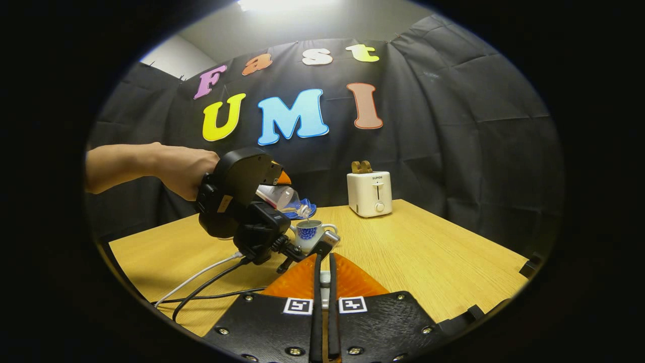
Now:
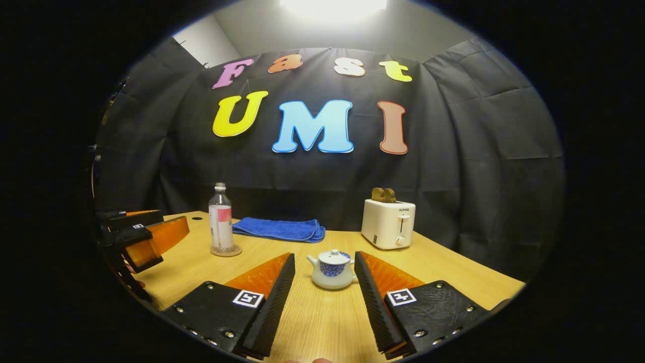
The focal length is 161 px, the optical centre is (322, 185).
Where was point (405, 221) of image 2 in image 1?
[381, 188]
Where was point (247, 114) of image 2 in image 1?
[230, 116]
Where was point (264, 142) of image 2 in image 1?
[250, 138]
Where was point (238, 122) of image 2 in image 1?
[224, 125]
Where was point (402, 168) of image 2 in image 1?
[381, 141]
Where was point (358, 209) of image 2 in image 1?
[342, 184]
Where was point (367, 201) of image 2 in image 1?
[348, 175]
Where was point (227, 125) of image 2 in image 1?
[215, 130]
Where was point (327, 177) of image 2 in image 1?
[310, 160]
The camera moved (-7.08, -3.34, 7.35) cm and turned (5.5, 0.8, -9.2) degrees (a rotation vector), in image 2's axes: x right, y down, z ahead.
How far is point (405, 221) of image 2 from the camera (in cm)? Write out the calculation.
In image 1: (381, 188)
Lens distortion: too large to triangulate
Depth ≈ 42.6 cm
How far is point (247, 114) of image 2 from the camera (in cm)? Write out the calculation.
In image 1: (230, 116)
Lens distortion: too large to triangulate
Depth ≈ 67.8 cm
